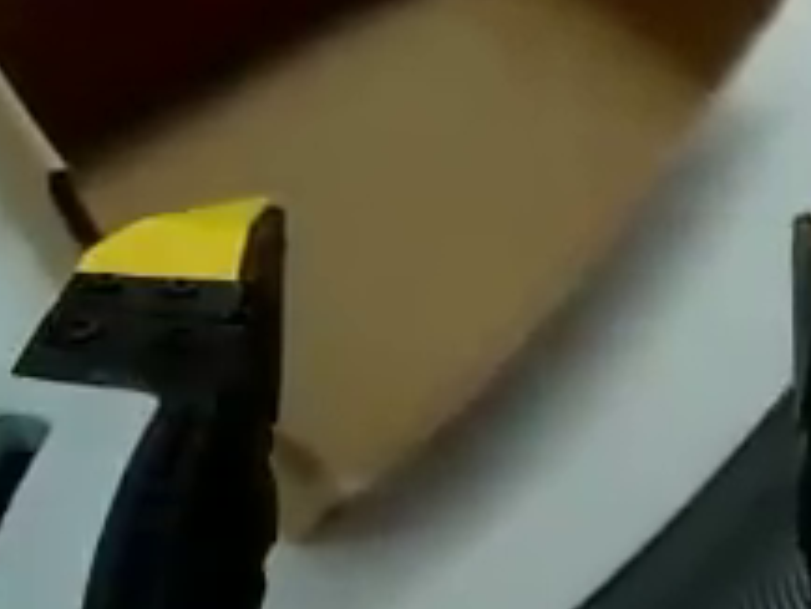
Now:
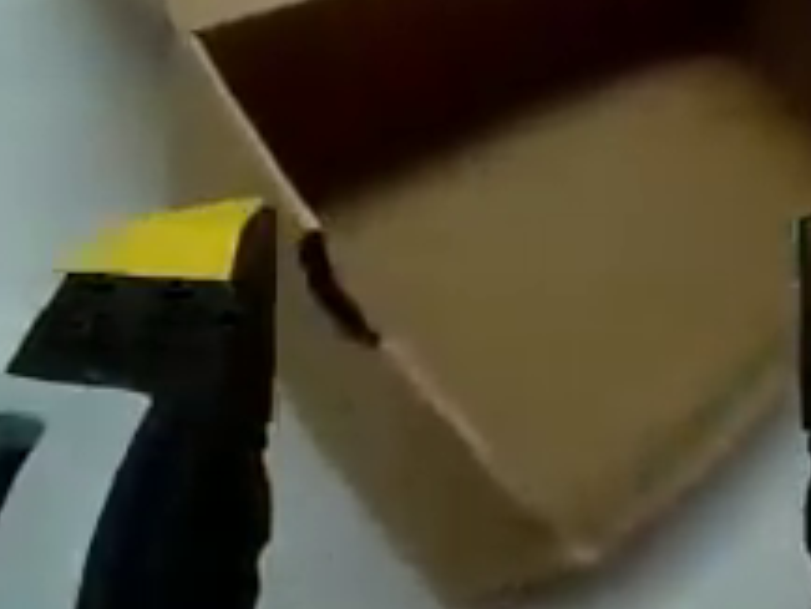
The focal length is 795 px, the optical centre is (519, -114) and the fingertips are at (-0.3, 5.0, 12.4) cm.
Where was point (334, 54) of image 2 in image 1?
out of view
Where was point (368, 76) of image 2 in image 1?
[139, 8]
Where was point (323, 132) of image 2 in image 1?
[101, 70]
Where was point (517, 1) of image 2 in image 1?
out of view
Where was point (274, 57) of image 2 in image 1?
[33, 1]
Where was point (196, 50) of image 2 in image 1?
out of view
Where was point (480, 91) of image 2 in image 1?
[266, 12]
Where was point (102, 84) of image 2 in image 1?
out of view
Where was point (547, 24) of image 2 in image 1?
out of view
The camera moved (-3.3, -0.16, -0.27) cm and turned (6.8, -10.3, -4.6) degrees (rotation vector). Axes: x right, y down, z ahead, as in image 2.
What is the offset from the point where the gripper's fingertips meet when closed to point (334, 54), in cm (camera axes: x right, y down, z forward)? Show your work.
In image 1: out of view, so can't triangulate
Depth by eye ≈ 23.1 cm
Right of the camera ≈ -5.6 cm
Down from the camera ≈ 5.1 cm
Offset = (right, down, depth) - fingertips = (-5.6, 5.1, 23.1) - (-0.3, 5.0, 12.4) = (-5.3, 0.1, 10.7) cm
Between the fingers? no
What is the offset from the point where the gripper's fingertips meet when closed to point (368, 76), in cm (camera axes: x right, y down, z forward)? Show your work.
In image 1: (139, 8)
Lens distortion: too large to triangulate
Depth by eye ≈ 24.8 cm
Right of the camera ≈ -4.9 cm
Down from the camera ≈ 6.1 cm
Offset = (right, down, depth) - fingertips = (-4.9, 6.1, 24.8) - (-0.3, 5.0, 12.4) = (-4.6, 1.1, 12.4) cm
Between the fingers? no
